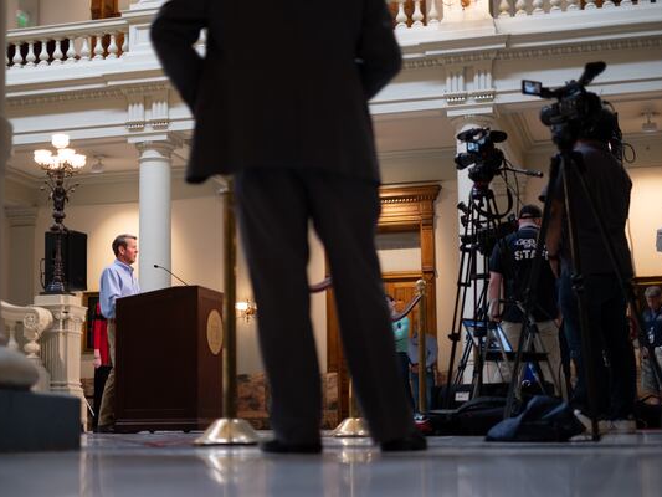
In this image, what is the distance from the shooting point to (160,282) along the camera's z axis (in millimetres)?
13781

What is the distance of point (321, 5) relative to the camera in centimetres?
285

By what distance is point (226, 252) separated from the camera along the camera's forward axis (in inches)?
155

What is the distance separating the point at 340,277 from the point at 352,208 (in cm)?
17

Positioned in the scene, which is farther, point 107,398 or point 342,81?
point 107,398

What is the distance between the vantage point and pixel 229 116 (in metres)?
2.82

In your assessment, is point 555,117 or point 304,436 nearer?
point 304,436

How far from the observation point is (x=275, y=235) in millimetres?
2754

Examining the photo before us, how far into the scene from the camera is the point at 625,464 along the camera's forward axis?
2.52 meters

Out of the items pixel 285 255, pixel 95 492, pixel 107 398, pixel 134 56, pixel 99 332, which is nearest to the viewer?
pixel 95 492

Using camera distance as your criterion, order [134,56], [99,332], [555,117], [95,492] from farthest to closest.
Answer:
[134,56]
[99,332]
[555,117]
[95,492]

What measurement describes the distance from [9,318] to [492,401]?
18.7 ft

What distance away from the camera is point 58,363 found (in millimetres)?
10448

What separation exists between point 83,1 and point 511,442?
692 inches

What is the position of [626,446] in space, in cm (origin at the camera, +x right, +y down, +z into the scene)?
(92, 61, 350)

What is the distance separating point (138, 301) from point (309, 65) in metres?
6.09

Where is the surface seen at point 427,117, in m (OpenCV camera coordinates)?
(1.25, -1.69, 14.53)

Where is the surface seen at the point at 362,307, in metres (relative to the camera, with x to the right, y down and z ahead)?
(0.08, 0.14, 2.77)

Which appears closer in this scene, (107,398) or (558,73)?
(107,398)

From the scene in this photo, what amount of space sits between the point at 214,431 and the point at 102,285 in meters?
5.75

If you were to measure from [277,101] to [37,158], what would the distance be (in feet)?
35.2

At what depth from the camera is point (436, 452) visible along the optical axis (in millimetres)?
2947

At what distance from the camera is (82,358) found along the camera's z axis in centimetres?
1794
